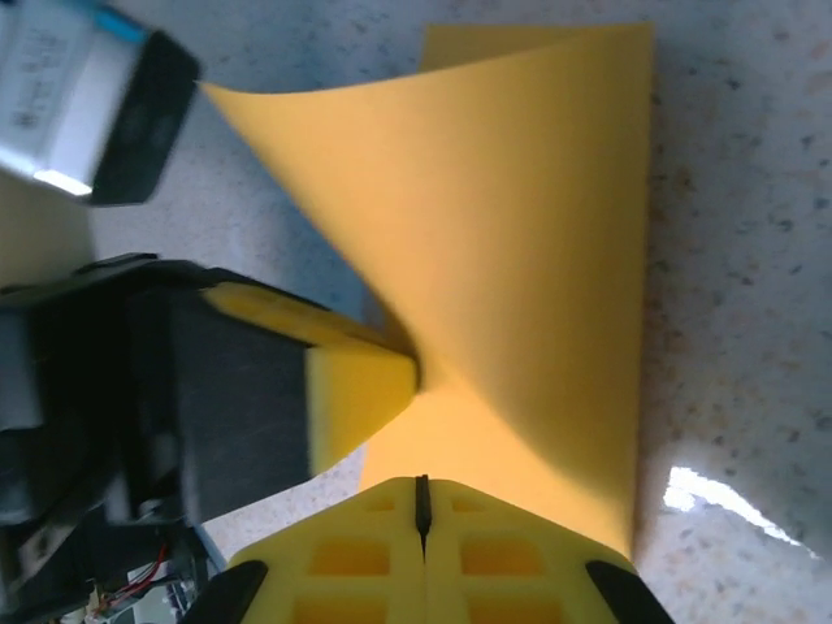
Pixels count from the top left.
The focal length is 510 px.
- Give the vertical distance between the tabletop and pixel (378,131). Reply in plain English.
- It's 41 mm up.
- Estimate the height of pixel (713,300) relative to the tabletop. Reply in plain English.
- It's 0 mm up.
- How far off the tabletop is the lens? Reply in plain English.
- The camera is at 97 mm.
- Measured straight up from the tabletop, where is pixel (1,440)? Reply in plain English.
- Its height is 100 mm.
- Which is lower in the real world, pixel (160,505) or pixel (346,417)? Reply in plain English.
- Pixel (346,417) is lower.
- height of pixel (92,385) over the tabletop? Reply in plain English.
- It's 82 mm up.
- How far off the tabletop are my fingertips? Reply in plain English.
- I'd estimate 43 mm.
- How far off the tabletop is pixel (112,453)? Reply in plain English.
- Its height is 80 mm.
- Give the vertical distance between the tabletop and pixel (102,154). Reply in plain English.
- It's 74 mm up.
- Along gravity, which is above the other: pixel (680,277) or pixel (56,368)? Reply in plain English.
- It's pixel (56,368).
